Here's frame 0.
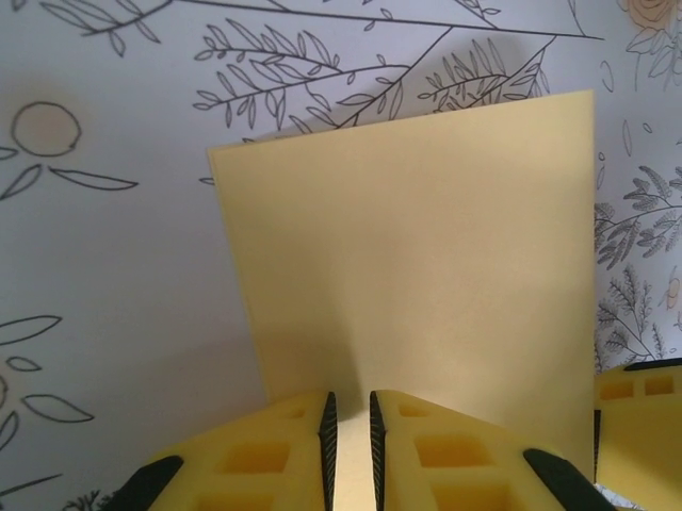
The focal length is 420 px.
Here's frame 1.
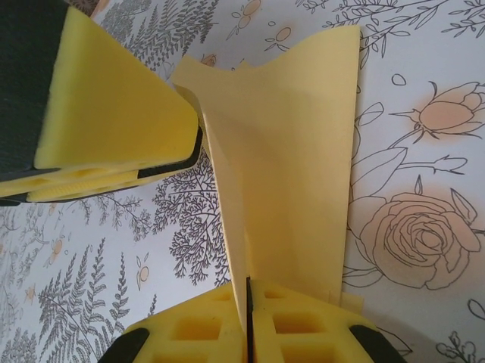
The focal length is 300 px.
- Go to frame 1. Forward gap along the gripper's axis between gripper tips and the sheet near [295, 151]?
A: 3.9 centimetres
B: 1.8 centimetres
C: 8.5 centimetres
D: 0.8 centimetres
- A
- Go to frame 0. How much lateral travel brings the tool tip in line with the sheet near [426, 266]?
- 1.8 centimetres to the right
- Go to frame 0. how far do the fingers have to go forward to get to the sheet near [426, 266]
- 2.1 centimetres
